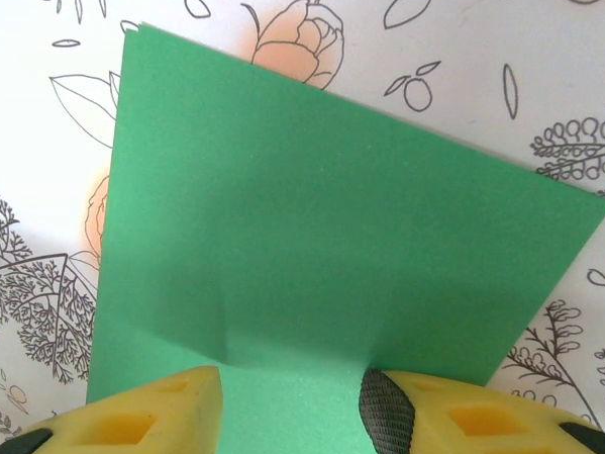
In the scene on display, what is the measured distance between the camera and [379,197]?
0.250 ft

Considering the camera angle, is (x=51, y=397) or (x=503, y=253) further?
(x=51, y=397)

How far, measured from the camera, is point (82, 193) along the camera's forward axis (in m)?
0.099

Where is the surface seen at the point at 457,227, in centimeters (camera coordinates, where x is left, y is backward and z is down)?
(-2.9, -7.3, 0.0)

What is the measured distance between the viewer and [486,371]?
0.080 m

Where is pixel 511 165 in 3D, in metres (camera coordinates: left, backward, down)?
(-0.036, -0.068, -0.011)

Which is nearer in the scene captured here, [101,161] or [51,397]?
[101,161]

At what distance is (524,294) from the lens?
0.073m

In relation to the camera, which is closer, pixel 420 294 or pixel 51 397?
pixel 420 294

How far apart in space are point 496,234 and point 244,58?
5.8 centimetres

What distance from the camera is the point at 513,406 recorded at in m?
0.068

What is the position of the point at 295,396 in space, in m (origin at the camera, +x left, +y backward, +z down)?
(0.002, -0.097, 0.042)

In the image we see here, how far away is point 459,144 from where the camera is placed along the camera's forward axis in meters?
0.069

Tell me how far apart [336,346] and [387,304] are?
0.016 meters

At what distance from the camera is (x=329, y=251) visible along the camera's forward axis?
0.083 m

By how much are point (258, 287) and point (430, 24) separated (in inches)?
2.45

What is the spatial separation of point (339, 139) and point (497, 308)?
44 millimetres

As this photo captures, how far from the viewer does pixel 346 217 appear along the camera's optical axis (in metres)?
0.079

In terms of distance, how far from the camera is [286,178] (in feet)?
0.265

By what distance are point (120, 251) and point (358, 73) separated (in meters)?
0.072

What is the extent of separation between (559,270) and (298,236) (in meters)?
0.049

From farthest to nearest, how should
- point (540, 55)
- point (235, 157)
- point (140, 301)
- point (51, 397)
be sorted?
point (51, 397) → point (140, 301) → point (235, 157) → point (540, 55)

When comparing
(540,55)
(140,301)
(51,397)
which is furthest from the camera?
(51,397)
